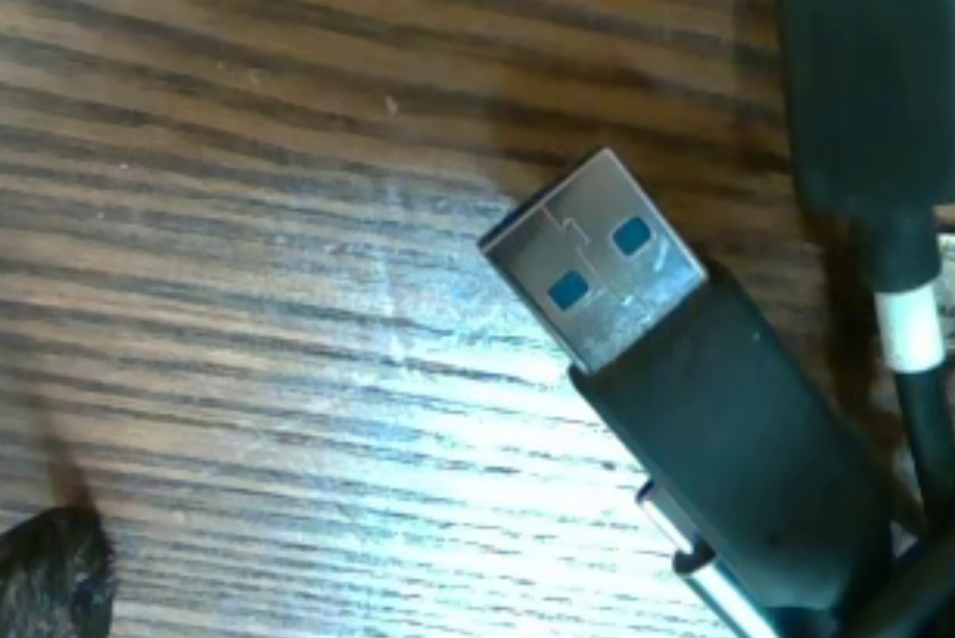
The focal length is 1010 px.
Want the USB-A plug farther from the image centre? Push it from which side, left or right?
Left
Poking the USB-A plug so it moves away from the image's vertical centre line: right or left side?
Left
